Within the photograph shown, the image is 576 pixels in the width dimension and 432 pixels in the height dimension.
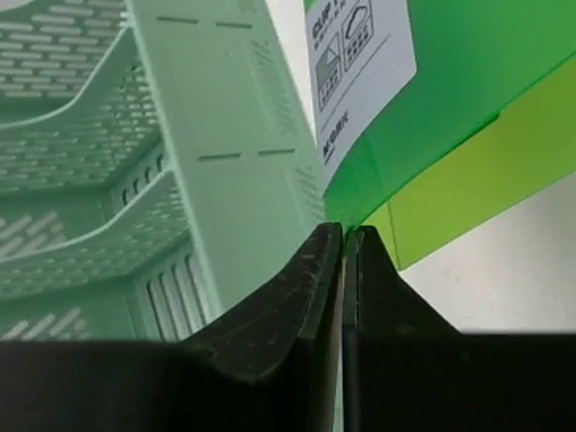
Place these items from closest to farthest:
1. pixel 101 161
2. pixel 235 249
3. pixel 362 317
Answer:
pixel 362 317, pixel 235 249, pixel 101 161

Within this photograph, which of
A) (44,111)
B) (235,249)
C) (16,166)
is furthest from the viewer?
(44,111)

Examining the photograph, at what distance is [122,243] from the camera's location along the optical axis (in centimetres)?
41.4

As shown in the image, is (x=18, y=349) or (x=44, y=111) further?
(x=44, y=111)

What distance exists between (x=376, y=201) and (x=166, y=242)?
319 millimetres

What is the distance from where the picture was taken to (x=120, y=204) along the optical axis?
534 millimetres

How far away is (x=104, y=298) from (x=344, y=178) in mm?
396

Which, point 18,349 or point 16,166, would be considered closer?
point 18,349

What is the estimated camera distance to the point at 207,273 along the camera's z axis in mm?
284

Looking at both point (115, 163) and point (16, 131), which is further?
point (115, 163)

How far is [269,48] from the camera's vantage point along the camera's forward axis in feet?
1.16

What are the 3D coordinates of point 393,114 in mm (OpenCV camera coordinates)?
(26, -25, 146)

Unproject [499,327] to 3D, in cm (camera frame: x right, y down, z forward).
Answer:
(9.4, 5.0, 26.9)

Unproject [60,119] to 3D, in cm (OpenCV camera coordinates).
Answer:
(-13.8, -6.0, 39.4)

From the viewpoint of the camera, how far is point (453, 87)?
0.433ft

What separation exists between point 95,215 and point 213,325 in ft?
1.53

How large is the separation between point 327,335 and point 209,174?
0.22 metres

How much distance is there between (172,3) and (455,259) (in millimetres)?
196

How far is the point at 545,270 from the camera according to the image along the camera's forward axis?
0.812 feet

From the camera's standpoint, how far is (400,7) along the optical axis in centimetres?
15.0

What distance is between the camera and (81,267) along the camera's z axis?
44.6 cm

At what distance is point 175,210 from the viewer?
14.91 inches

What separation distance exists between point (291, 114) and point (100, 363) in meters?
0.32
